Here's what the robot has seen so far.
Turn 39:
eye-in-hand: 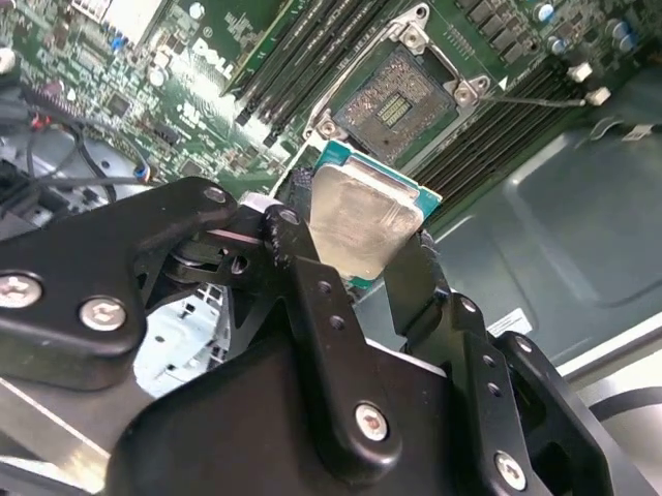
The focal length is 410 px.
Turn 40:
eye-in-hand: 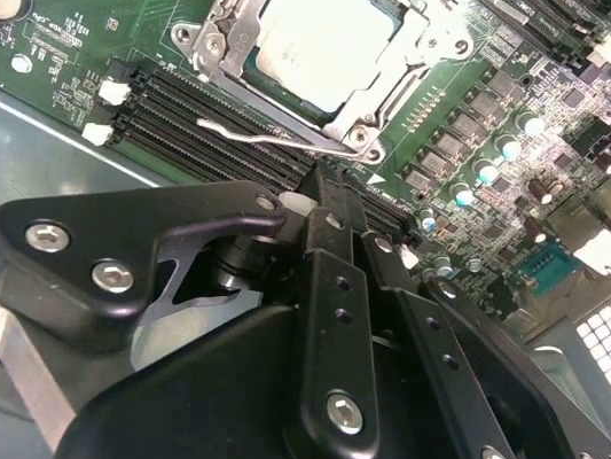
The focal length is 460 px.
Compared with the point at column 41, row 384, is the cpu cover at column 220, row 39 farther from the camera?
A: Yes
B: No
A
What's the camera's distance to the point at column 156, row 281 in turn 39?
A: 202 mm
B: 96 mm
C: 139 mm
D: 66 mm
B
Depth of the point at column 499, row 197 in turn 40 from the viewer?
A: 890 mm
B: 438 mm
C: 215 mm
C
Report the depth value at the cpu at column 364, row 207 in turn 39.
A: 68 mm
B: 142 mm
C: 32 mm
B
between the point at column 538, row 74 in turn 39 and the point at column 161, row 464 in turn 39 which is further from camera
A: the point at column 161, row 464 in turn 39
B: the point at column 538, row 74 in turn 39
B
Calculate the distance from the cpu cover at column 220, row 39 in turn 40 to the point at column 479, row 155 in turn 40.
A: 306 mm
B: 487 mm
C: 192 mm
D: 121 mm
D
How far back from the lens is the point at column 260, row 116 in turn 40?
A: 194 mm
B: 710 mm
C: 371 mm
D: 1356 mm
A
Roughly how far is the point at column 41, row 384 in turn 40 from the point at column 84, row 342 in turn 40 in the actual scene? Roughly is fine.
8 mm
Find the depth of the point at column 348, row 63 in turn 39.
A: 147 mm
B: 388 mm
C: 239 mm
C
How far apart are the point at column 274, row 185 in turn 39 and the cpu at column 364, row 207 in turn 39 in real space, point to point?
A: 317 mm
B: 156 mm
B
